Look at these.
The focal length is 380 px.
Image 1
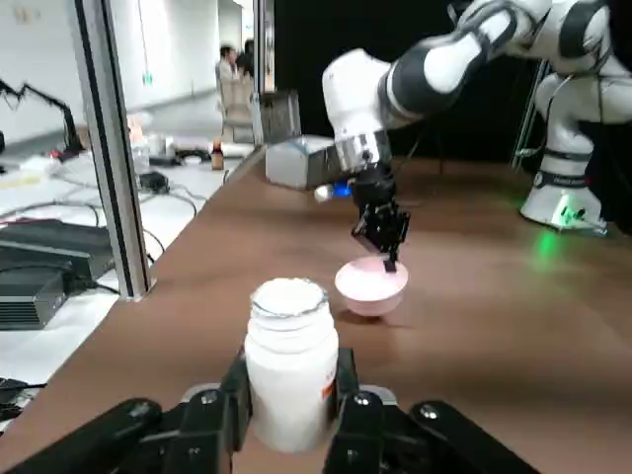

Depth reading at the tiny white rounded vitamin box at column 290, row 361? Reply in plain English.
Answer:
Roughly 12.3 cm from the viewpoint.
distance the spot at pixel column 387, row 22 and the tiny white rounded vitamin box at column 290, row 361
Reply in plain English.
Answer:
About 165.9 cm.
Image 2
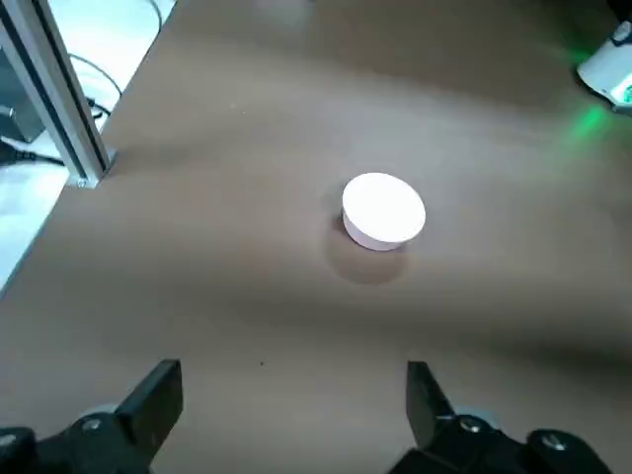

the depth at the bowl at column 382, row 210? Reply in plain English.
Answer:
Looks like 53.8 cm.
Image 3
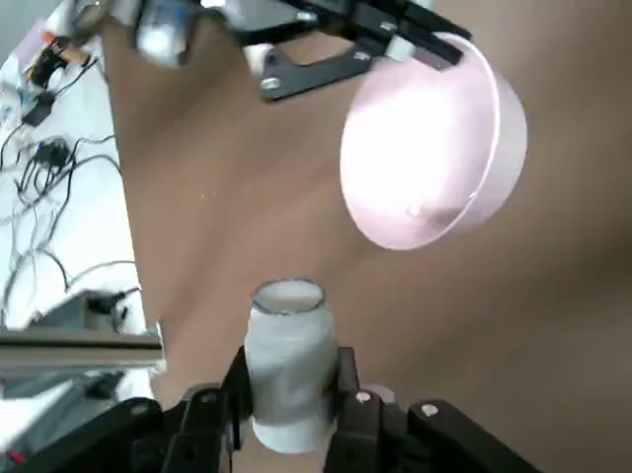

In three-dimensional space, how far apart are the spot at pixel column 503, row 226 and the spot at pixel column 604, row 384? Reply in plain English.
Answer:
roughly 15.6 cm
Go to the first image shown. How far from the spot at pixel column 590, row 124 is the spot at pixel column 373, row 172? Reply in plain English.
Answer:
That's roughly 77.1 cm.
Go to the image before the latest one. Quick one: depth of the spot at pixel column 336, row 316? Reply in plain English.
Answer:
Depth: 48.5 cm.
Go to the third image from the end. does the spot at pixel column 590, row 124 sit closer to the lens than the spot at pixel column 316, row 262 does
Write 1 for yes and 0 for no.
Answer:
0
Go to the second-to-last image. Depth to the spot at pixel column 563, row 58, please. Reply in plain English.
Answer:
96.1 cm from the camera.
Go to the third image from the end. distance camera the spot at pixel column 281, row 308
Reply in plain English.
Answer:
Maybe 12.5 cm.
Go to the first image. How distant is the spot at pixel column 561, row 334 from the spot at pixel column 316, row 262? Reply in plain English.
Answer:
Somewhere around 46.8 cm.
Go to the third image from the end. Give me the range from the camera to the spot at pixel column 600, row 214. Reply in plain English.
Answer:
Somewhere near 109.7 cm.
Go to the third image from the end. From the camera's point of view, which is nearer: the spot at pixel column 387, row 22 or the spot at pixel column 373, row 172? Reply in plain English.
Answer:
Closer: the spot at pixel column 373, row 172
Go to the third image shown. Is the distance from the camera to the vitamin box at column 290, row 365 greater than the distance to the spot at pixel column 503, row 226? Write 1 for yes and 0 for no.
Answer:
0
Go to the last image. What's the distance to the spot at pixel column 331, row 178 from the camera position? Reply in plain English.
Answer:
49.5 cm, roughly.
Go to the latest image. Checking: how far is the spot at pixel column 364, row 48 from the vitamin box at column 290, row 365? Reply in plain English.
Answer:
It comes to 21.3 cm.
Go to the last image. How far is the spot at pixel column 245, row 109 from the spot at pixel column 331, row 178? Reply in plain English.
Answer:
Best guess: 22.1 cm.
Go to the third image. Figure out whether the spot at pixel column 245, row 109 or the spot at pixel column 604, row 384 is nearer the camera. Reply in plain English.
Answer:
The spot at pixel column 604, row 384, it seems.
